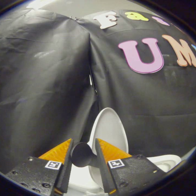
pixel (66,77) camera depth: 39.5cm
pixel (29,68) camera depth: 26.4cm
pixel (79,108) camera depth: 44.8cm
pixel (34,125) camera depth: 24.6cm
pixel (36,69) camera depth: 28.5cm
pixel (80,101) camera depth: 46.2cm
